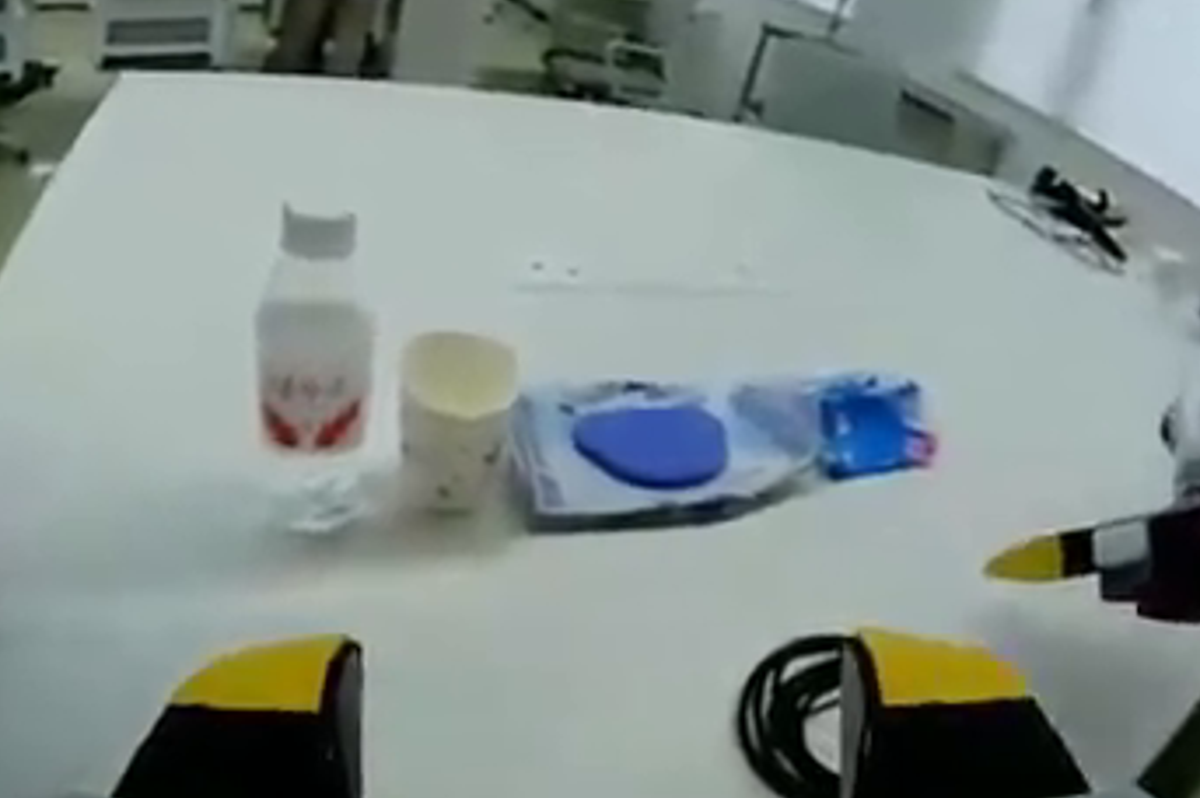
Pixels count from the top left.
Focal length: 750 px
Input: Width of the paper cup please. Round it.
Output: Approx. 5 centimeters.
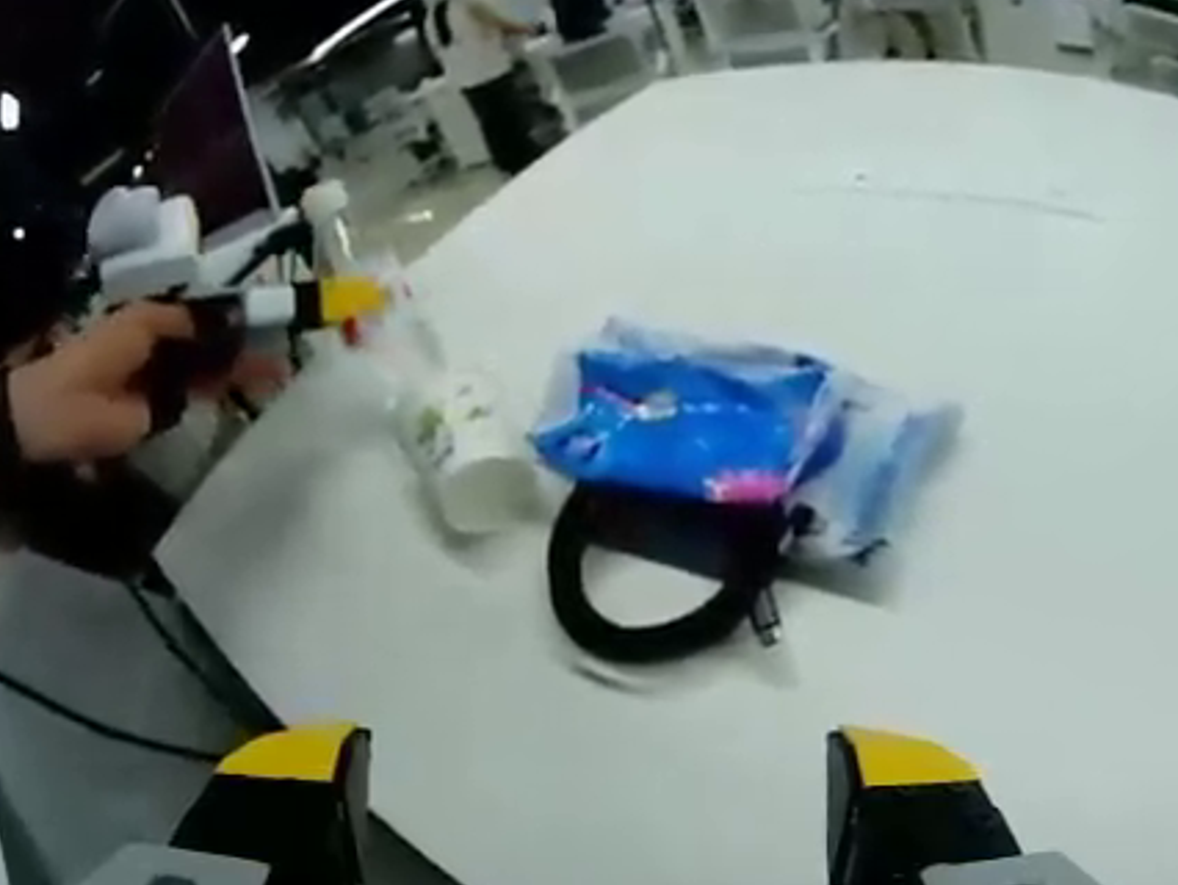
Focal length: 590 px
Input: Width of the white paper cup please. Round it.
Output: Approx. 5 centimeters.
